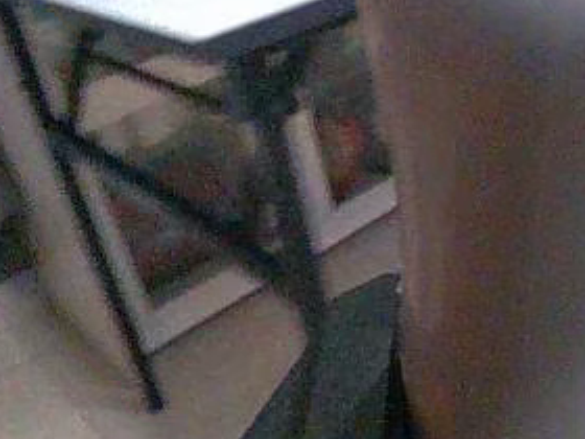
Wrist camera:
In this photo, does pixel column 241, row 15 lie less than 0.2 metres from the point the shot was taken from?
[1] Yes [2] No
[2]
How far into the scene is pixel column 101, row 293, counting from the camera?
[1] 0.597 metres [2] 0.163 metres [3] 0.312 metres [4] 1.141 metres
[4]
how far pixel column 435, row 385 from pixel column 51, row 185
[1] 0.621 metres [2] 1.111 metres [3] 0.347 metres [4] 0.194 metres
[2]
Find the depth of pixel column 74, row 116.
[1] 1.551 metres [2] 0.977 metres
[2]
If I drew a straight line from pixel column 132, row 333 to pixel column 74, row 116, how long would it be?
[1] 0.310 metres [2] 0.560 metres
[1]
